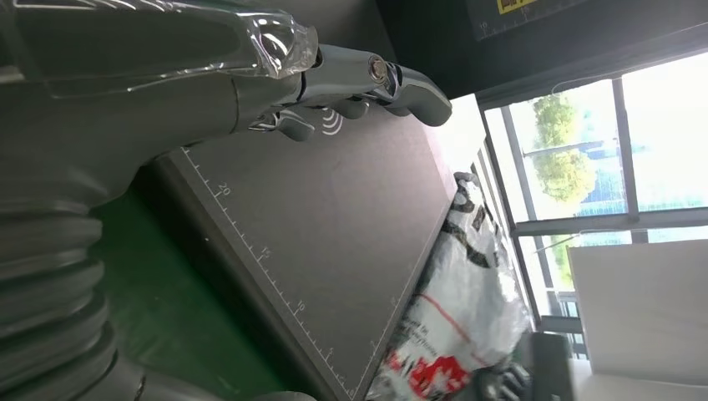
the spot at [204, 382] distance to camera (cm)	23.5
